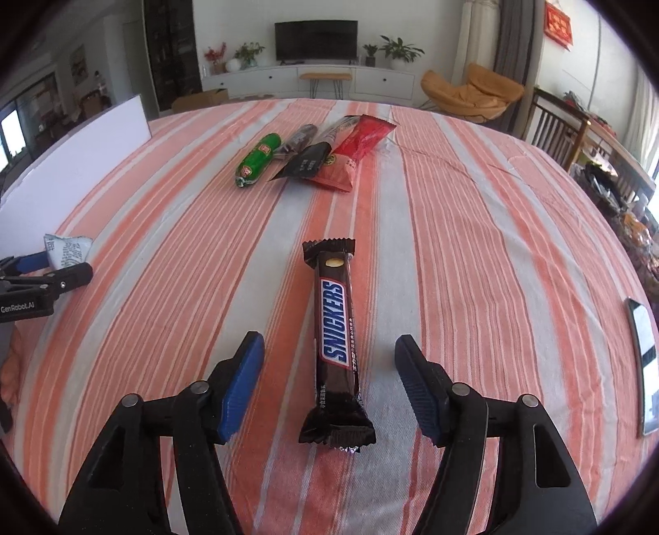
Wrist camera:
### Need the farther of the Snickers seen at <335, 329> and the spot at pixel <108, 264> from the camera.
spot at pixel <108, 264>

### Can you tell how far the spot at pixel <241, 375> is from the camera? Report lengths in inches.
3.2

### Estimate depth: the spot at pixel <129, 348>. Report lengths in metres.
0.117

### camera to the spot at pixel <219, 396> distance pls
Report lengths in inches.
2.7

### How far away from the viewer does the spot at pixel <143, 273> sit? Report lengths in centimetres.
15.4

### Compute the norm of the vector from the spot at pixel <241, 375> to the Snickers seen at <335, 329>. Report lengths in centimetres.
4.6

